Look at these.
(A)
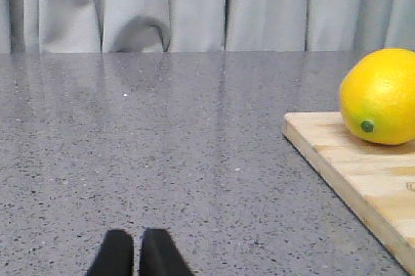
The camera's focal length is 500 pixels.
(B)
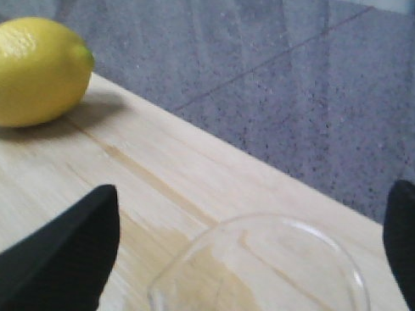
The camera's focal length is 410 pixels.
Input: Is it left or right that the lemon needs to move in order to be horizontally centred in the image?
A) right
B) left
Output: A) right
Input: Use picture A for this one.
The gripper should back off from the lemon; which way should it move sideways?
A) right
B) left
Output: B) left
